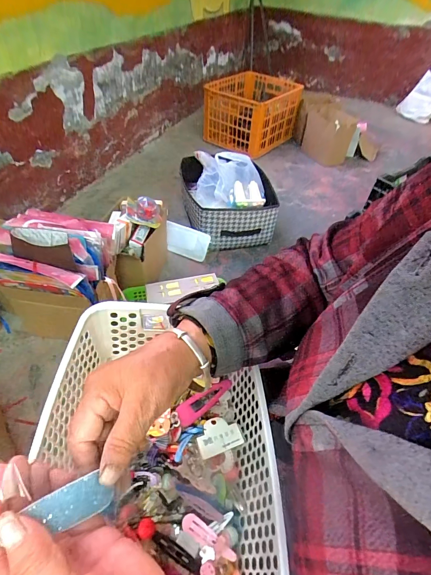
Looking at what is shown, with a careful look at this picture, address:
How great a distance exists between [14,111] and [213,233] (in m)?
0.81

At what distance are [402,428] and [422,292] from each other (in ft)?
0.26

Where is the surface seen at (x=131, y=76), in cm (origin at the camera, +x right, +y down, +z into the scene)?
(-40.5, -101.7, 154.3)

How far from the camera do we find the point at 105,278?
0.83m

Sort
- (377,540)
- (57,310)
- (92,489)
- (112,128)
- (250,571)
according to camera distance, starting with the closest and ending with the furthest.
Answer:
(377,540) → (92,489) → (250,571) → (57,310) → (112,128)

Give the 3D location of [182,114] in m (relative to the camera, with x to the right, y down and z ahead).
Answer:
(-0.216, -1.132, 2.097)

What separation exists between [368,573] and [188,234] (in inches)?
43.54

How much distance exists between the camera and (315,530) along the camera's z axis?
0.19 metres

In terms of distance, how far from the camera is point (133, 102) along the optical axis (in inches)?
64.98

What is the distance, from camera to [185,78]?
1.94 meters

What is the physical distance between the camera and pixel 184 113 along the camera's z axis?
2081mm

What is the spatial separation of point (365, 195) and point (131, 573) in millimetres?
1806

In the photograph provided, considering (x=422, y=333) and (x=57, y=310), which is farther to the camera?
(x=57, y=310)

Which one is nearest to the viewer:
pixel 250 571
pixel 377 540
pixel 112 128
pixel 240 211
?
pixel 377 540

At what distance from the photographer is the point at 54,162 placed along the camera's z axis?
4.309 ft

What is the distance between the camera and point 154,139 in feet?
6.27

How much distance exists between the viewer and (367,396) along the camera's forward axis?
8.22 inches

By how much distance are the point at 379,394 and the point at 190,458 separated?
0.22 m

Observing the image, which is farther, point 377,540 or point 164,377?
point 164,377

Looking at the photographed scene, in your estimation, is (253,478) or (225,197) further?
(225,197)

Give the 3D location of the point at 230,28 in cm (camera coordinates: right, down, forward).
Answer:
(9.8, -169.7, 210.2)

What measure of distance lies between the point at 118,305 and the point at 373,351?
266 mm

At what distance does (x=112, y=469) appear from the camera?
224 mm
